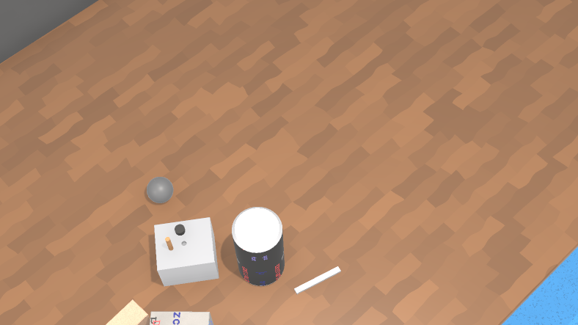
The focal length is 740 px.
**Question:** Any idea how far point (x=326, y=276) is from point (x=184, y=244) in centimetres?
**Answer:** Approximately 20.4 centimeters

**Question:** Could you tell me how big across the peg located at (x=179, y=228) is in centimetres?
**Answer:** Approximately 1.4 centimeters

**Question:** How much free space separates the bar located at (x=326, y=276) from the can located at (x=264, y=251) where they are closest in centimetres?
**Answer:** Approximately 2.6 centimeters

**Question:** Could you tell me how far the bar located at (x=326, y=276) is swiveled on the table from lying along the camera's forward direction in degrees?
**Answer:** Approximately 63°

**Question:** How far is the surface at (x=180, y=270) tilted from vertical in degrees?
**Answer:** Approximately 2°

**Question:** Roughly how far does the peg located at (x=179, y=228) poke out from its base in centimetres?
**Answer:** Approximately 0.7 centimeters

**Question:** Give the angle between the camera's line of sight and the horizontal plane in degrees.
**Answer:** Approximately 59°

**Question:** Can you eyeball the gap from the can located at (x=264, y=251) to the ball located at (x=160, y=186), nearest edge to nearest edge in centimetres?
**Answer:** Approximately 13.8 centimeters

